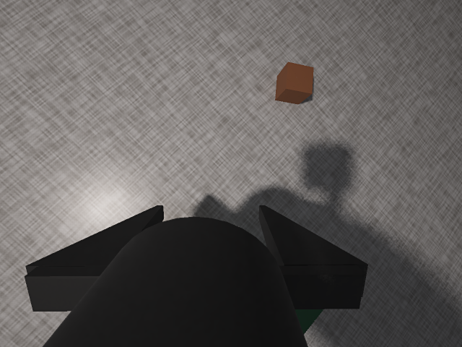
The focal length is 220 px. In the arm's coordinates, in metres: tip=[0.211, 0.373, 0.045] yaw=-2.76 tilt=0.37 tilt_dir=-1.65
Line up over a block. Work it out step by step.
Block: at (294, 83)
Going straight down, the gripper lands at: (202, 204)
Error right in the image ≈ 0.089 m
Error up in the image ≈ 0.124 m
Image right, in the arm's axes = (cos(yaw), sin(yaw)) = (cos(-2.76), sin(-2.76)) = (-0.928, -0.372)
Image up, in the arm's axes = (-sin(yaw), cos(yaw)) = (0.372, -0.928)
Move = error right × image right + error up × image up = 0.089 × (-0.928, -0.372) + 0.124 × (0.372, -0.928) = (-0.036, -0.148) m
Target = tip + move = (0.211, 0.373) + (-0.036, -0.148) = (0.175, 0.225) m
Length of the move = √((-0.036)² + (-0.148)²) = 0.152 m
Lined up to begin with (within 0.02 m)? 0.152 ≥ 0.02, so no
